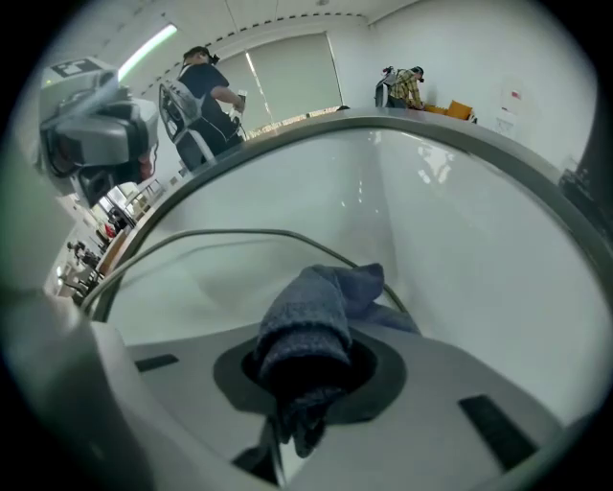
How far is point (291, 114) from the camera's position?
259.1cm

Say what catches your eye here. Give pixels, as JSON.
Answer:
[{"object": "bunched dark blue cloth", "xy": [316, 306]}]
